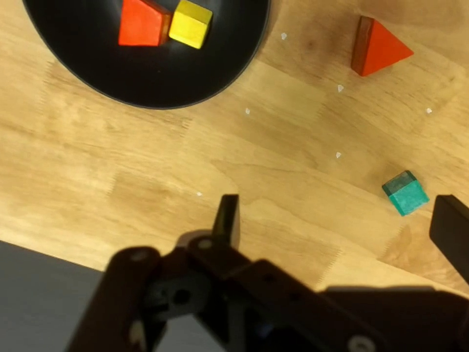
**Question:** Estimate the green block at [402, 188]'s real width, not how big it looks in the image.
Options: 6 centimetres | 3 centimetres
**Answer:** 3 centimetres

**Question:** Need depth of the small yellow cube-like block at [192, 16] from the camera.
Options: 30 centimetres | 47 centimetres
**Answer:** 30 centimetres

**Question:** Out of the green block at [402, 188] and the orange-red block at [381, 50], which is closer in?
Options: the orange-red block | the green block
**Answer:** the orange-red block

